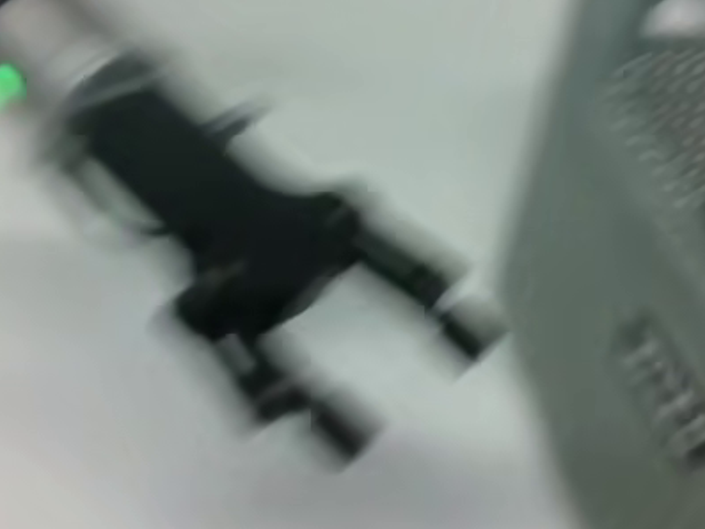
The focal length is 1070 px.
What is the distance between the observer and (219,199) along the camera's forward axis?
356 millimetres

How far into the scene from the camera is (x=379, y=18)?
69.5cm

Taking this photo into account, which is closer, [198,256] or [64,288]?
[198,256]

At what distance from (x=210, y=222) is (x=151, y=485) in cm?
12.6

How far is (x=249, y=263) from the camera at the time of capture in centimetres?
34.9

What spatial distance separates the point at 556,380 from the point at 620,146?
113 mm

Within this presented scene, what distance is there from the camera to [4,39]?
356 millimetres

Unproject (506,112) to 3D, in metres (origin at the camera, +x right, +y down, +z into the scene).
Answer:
(0.092, -0.091, 0.643)

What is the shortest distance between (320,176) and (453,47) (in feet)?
0.547

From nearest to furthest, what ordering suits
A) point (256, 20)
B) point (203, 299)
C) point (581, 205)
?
point (203, 299) → point (581, 205) → point (256, 20)

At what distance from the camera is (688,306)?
353 millimetres

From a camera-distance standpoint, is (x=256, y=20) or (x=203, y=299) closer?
(x=203, y=299)

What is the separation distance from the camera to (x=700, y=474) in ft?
1.171

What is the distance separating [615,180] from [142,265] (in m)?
0.227

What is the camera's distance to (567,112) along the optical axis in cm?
42.8

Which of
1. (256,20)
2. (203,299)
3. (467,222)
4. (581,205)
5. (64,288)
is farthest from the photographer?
(256,20)

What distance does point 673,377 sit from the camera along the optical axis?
0.366 metres

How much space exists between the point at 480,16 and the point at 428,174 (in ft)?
0.589

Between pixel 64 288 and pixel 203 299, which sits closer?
pixel 203 299

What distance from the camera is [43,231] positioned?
1.676ft

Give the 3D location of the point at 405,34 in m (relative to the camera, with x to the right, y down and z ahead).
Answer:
(0.034, -0.148, 0.686)

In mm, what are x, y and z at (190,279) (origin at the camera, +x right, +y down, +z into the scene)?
(-53, 5, 351)

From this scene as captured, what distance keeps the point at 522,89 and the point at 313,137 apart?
148 millimetres
